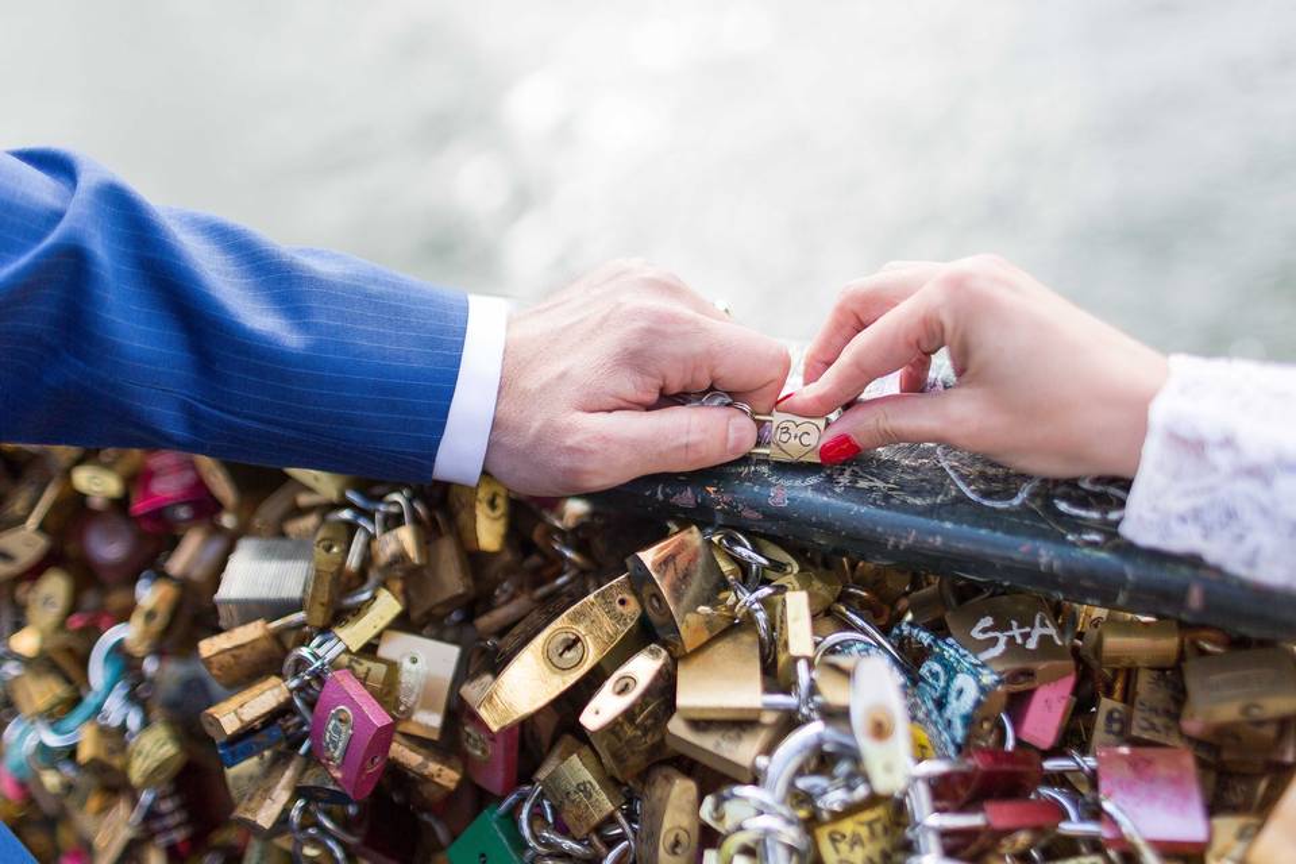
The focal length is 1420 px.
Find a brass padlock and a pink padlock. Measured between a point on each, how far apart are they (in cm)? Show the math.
Brass padlock: at (556, 652), depth ≈ 63.9 cm
Pink padlock: at (351, 733), depth ≈ 64.1 cm
Gap across the image ≈ 10.0 cm
Depth gap = 64.1 - 63.9 = 0.2 cm
Straight-line distance = √(gap across the image² + depth gap²) = √(10.0² + 0.2²) = 10.0 cm
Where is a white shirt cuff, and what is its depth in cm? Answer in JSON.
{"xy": [474, 393], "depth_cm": 68.7}
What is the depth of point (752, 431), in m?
0.67
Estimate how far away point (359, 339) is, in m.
0.68
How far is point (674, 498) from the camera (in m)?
0.67
